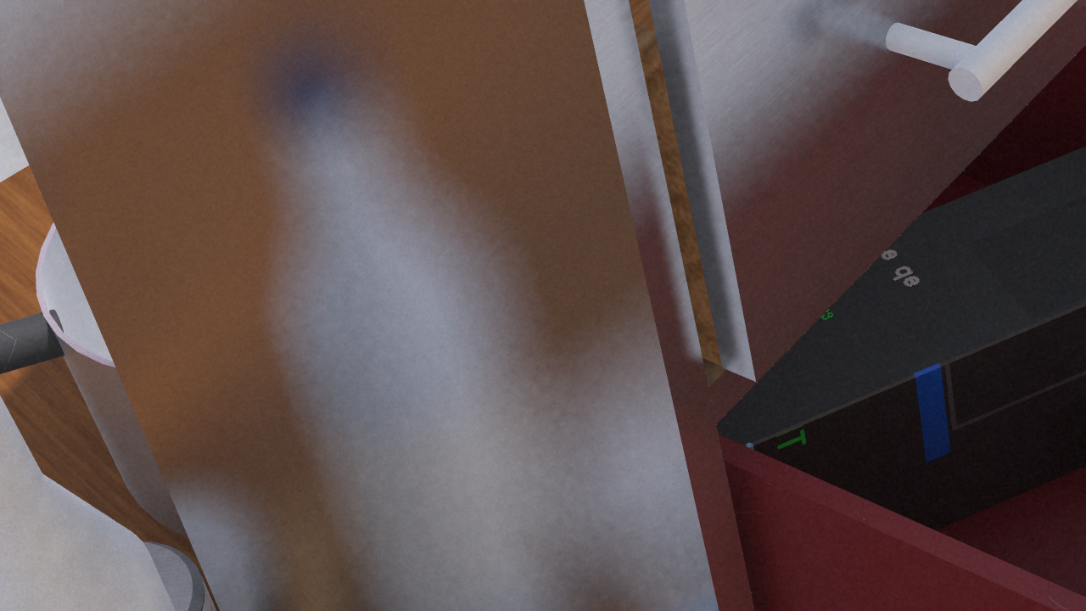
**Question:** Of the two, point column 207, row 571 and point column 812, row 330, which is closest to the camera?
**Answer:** point column 812, row 330

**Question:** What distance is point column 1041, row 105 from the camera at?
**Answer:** about 90.1 cm

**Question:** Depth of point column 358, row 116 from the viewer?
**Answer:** about 68.1 cm

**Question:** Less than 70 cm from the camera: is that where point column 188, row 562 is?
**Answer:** no

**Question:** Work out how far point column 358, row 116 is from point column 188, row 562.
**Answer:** about 44.0 cm

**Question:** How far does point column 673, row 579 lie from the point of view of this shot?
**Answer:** about 72.7 cm

